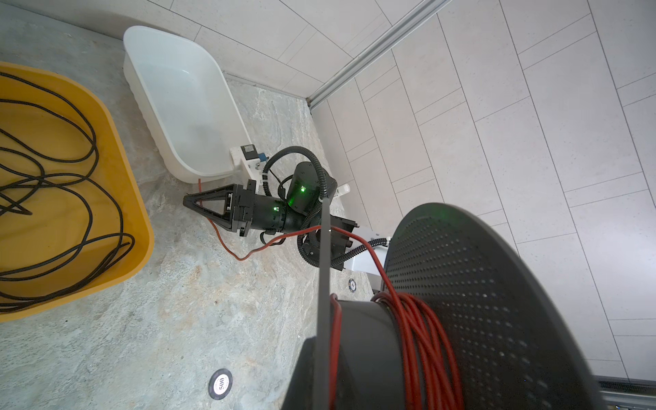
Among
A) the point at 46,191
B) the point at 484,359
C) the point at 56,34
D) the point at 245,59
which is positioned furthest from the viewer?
the point at 245,59

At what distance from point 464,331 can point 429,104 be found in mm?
750

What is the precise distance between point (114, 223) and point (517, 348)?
16.88 inches

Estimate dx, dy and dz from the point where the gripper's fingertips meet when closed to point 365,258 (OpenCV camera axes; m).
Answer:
(0.079, 0.010, 0.276)

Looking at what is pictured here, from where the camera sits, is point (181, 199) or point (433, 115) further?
point (433, 115)

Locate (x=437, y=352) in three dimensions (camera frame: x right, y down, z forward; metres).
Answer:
(0.054, 0.055, 0.101)

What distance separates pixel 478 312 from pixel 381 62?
0.83m

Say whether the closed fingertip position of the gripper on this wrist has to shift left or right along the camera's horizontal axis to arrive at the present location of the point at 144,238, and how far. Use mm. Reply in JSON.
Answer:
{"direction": "left", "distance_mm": 226}

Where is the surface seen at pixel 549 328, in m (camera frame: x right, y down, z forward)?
(0.064, 0.028, 0.063)

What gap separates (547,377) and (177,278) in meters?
0.42

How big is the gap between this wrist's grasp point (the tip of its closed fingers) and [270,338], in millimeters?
423

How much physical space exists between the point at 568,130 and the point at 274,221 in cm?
72.6

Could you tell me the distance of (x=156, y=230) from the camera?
364mm

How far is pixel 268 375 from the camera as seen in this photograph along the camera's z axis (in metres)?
0.44

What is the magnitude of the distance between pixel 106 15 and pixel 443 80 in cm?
76.5

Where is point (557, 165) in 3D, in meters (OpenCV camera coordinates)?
(0.604, -0.125, 0.572)

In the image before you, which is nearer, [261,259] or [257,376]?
[257,376]

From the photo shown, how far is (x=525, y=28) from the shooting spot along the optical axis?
1.809ft

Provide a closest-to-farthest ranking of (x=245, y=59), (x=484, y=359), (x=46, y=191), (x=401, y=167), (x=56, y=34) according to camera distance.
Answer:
(x=484, y=359) < (x=46, y=191) < (x=56, y=34) < (x=245, y=59) < (x=401, y=167)

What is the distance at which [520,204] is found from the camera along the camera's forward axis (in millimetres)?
627

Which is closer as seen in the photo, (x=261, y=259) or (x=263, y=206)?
(x=263, y=206)

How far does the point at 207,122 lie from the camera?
48.3 cm

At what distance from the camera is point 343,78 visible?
78.8cm

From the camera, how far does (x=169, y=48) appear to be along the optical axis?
16.33 inches

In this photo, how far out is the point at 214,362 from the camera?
378 millimetres

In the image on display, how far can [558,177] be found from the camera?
577 mm

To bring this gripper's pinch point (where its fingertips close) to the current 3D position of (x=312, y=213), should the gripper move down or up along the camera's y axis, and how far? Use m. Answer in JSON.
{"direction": "up", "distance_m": 0.058}
